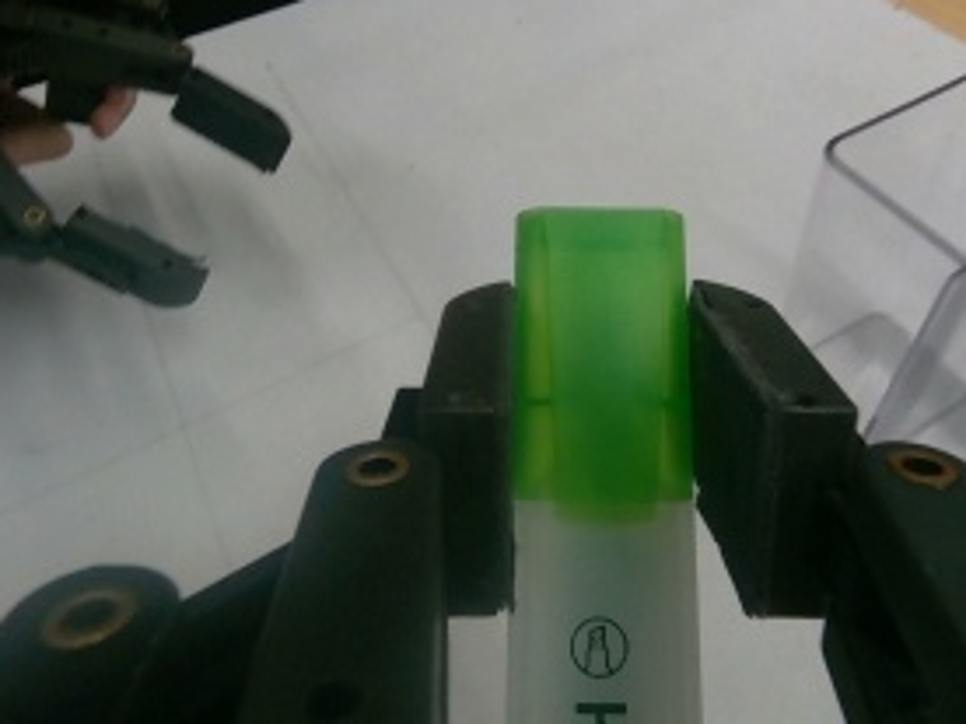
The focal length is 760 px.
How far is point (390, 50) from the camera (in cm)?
39.5
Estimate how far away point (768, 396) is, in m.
0.071
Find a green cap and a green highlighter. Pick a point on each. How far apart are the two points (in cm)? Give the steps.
Green cap: pixel (600, 260), depth ~ 8.7 cm
Green highlighter: pixel (603, 627), depth ~ 7.5 cm
Gap across the image ~ 3.7 cm
Depth gap = 8.7 - 7.5 = 1.2 cm
Total distance = sqrt(gap across the image**2 + depth gap**2) = sqrt(3.7**2 + 1.2**2) = 3.9 cm
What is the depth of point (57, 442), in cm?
26.0
